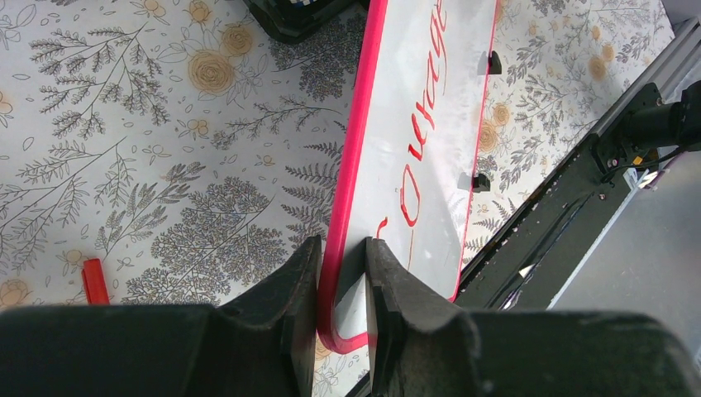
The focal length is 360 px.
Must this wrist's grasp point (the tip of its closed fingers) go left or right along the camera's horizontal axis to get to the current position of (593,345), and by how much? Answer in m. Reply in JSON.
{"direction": "right", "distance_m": 0.024}

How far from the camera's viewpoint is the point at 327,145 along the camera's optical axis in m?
0.368

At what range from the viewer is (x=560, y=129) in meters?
0.511

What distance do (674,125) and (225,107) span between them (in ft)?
1.954

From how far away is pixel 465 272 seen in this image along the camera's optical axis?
1.437 ft

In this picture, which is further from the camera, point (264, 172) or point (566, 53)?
point (566, 53)

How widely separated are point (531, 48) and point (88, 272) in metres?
0.573

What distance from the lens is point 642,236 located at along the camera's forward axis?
58.2cm

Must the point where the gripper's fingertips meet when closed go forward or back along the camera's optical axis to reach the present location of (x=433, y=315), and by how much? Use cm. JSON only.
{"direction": "back", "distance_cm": 7.8}

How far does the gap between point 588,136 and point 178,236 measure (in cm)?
57.9

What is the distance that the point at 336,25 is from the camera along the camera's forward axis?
37.4 cm

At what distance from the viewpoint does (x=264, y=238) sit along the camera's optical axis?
34.0cm

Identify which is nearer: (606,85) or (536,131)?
(536,131)

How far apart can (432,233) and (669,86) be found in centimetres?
67.8

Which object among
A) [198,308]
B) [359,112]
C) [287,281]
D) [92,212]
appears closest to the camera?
[198,308]

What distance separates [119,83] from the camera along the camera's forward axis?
29.5 cm

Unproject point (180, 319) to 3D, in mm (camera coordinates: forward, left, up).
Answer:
(34, 17, -11)

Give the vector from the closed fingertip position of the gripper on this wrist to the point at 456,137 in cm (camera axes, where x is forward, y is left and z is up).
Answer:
(14.2, -8.8, 7.2)

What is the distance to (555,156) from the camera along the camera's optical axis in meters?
0.505

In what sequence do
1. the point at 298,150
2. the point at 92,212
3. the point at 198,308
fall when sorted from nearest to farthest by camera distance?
1. the point at 198,308
2. the point at 92,212
3. the point at 298,150

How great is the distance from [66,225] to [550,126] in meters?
0.570

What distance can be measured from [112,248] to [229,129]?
14.0 cm

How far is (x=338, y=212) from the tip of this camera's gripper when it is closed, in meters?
0.025

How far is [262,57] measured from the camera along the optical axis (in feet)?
1.123

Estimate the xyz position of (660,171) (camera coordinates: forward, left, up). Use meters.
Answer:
(0.595, -0.523, 0.052)

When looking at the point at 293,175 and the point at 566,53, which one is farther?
the point at 566,53

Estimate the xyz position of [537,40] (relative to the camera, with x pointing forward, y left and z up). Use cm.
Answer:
(49.7, -26.2, 22.9)
